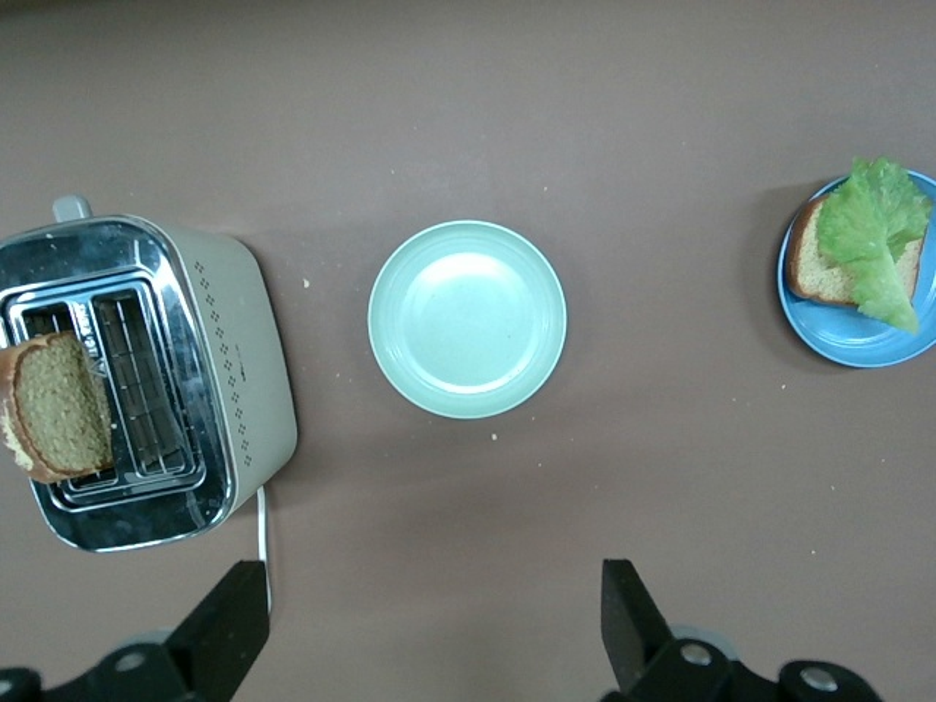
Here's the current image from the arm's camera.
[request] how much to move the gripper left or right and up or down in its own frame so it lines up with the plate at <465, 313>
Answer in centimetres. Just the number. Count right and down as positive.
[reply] (0.3, -7.0)
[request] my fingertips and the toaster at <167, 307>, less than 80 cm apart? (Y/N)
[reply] Y.
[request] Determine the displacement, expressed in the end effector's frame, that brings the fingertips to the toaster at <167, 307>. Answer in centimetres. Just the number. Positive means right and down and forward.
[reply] (-21.1, -7.6, 25.2)
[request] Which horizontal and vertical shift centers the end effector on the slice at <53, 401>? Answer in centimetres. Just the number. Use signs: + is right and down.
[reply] (-28.8, -1.0)
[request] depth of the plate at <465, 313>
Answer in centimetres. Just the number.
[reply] 58.6
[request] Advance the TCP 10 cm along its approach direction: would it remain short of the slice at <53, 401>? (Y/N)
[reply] Y.
